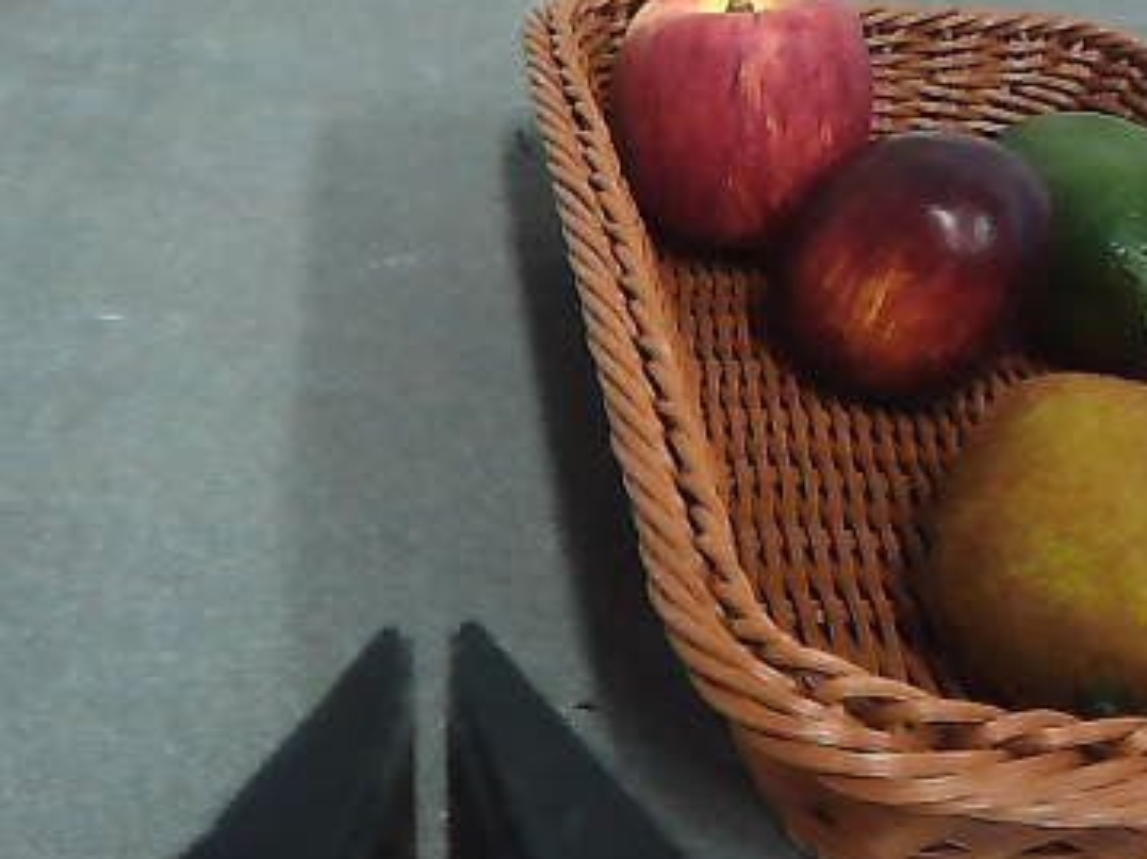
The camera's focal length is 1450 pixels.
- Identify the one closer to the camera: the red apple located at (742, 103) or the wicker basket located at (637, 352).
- In the depth comparison of the red apple located at (742, 103) and the wicker basket located at (637, 352), the closer one is the wicker basket.
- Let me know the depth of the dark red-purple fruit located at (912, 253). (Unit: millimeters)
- The range from the camera to the dark red-purple fruit located at (912, 253) is 324mm.
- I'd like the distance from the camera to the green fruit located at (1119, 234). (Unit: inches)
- The green fruit located at (1119, 234) lies at roughly 13.6in from the camera.
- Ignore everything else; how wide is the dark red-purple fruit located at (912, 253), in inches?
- Edge to edge, the dark red-purple fruit located at (912, 253) spans 2.2in.
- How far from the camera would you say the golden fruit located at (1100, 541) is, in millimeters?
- The camera is separated from the golden fruit located at (1100, 541) by 250mm.
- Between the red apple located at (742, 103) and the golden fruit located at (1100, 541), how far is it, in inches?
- The distance from the golden fruit located at (1100, 541) to the red apple located at (742, 103) is 6.0in.
